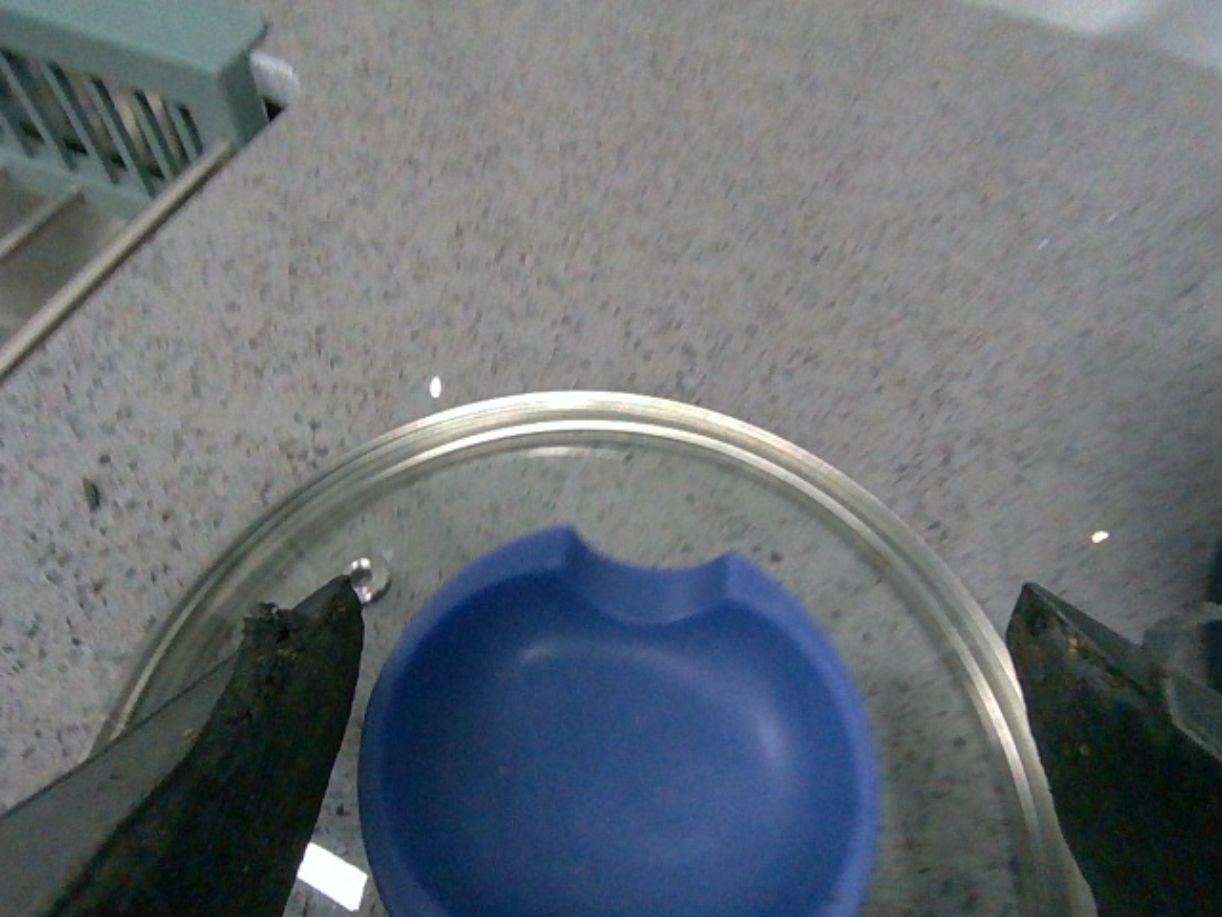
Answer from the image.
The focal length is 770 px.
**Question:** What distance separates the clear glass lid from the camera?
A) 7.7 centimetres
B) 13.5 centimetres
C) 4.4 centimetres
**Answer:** B) 13.5 centimetres

